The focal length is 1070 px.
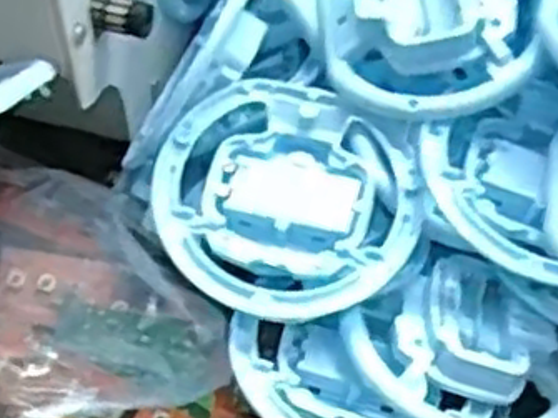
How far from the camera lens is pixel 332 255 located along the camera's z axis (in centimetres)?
42.6

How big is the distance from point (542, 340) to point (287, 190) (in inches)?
4.74

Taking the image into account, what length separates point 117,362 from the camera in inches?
16.74

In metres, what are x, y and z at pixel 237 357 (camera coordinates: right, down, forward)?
(-0.016, 0.057, 0.412)

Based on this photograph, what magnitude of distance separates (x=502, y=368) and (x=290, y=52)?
0.610 ft

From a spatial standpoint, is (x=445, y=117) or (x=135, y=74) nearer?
(x=445, y=117)

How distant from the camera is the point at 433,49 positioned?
0.436 m

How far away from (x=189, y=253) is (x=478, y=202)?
4.55 inches

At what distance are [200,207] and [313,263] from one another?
5.2cm

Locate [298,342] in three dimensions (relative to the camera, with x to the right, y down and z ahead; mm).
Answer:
(8, 54, 431)

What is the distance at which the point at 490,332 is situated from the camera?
1.416 ft

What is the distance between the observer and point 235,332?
0.420 meters

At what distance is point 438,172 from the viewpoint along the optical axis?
16.54 inches

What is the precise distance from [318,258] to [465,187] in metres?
0.065

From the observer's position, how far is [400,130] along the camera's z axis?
442mm

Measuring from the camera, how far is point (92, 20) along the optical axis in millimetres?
433

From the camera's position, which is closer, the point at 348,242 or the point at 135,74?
the point at 348,242

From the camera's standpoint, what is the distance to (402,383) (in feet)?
1.352

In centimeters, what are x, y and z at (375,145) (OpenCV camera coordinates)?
(4.0, -2.6, 44.5)

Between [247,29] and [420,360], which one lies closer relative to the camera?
[420,360]

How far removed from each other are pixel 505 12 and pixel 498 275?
0.356 feet
